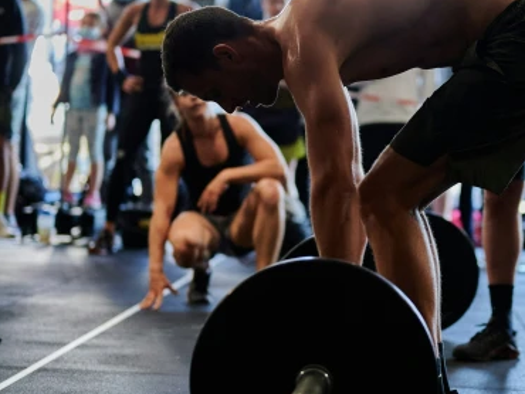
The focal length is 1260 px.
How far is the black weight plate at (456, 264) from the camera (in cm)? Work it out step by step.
Endpoints: (430, 213), (445, 329)
Real size ≈ 34.3 cm
Size in pixels = √((445 − 430)² + (329 − 213)²) = 117 px
Distance = focal length × real size / size in pixels = 1260 × 34.3 / 117 = 369.4 cm
